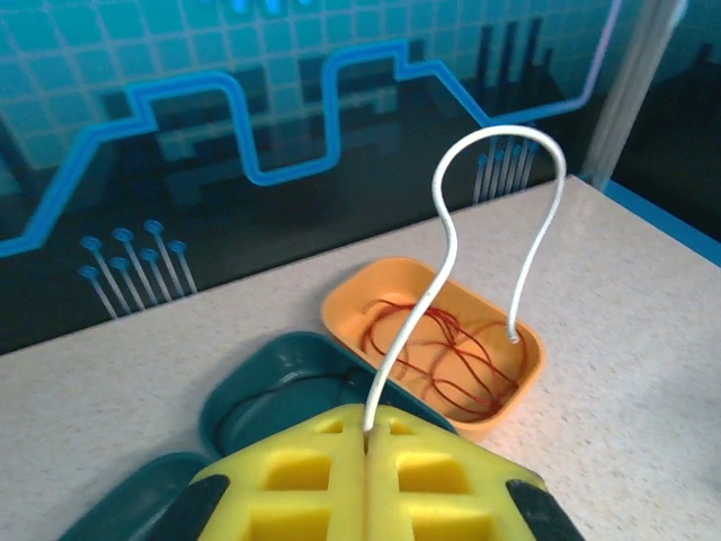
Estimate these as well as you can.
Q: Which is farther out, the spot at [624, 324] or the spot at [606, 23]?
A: the spot at [606, 23]
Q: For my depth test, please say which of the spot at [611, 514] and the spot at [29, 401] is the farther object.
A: the spot at [29, 401]
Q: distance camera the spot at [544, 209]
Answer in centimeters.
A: 77.6 cm
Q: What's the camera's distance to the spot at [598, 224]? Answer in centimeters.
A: 74.1 cm
